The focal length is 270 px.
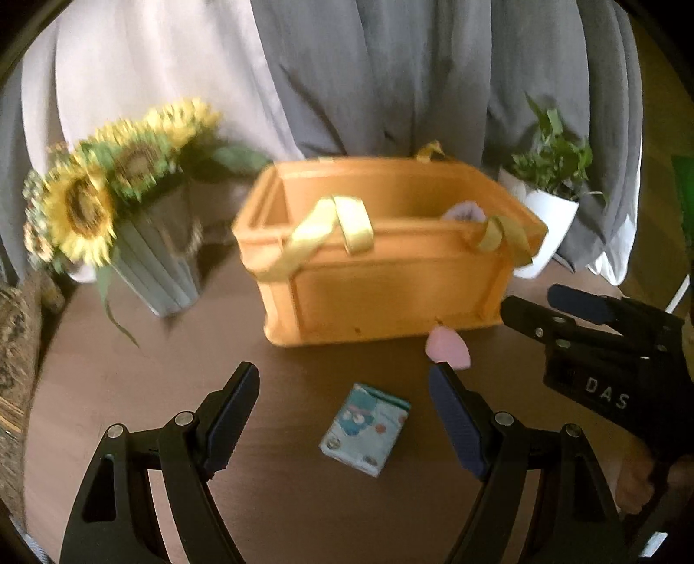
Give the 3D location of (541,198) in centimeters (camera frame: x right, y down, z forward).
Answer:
(25.6, -12.5, 25.9)

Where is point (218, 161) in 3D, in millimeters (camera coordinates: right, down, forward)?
(-158, -169, 280)

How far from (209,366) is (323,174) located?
0.890 ft

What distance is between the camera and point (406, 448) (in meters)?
0.201

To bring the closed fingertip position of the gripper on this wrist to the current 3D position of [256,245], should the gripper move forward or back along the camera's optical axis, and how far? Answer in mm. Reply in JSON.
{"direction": "forward", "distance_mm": 58}

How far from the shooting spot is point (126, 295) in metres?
0.349

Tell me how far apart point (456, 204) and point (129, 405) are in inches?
20.12

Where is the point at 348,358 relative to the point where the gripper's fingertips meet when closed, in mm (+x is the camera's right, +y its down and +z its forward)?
(4, 31, 143)

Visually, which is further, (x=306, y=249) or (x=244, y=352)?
(x=244, y=352)

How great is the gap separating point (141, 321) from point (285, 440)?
280 millimetres

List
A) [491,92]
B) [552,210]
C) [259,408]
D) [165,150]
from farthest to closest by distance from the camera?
[491,92] → [552,210] → [259,408] → [165,150]

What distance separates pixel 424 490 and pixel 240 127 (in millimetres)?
471

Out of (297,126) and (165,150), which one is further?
(297,126)

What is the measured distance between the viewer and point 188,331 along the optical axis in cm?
29.8

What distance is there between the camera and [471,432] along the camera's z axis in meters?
0.068

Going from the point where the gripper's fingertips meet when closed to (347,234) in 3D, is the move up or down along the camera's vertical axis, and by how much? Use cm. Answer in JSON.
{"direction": "up", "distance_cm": 7.7}

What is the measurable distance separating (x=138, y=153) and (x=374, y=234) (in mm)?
219

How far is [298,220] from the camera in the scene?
35.9 centimetres

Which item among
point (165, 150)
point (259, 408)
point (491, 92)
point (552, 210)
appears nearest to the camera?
point (165, 150)

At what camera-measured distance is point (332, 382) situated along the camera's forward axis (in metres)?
0.252

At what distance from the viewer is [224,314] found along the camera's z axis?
319 millimetres

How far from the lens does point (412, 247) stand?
0.208m

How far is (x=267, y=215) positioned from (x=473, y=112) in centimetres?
32.3

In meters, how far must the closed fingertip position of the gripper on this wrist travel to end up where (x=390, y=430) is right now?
0.101

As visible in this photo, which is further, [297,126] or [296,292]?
[297,126]

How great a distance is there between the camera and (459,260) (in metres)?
0.225

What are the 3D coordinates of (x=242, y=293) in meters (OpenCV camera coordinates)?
(-0.139, -0.002, 0.347)
